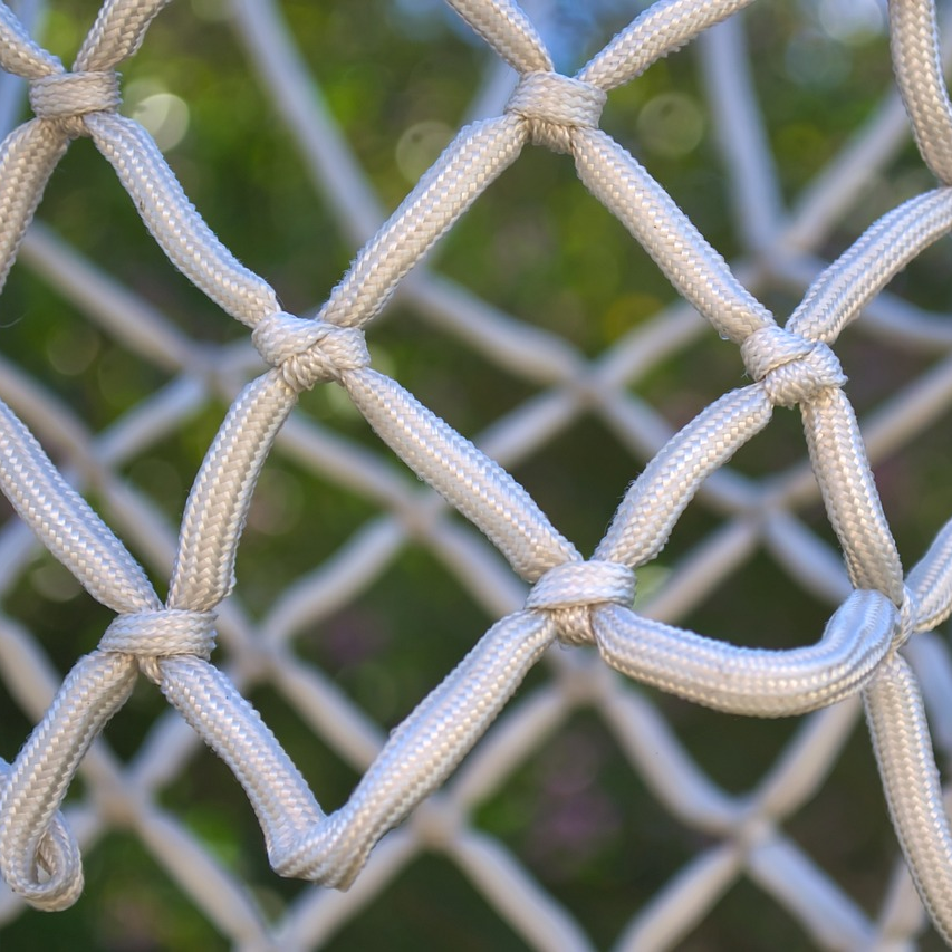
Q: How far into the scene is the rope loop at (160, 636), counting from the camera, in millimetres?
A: About 378 mm from the camera.
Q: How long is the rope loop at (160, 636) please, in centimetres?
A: 2.0 cm, roughly.
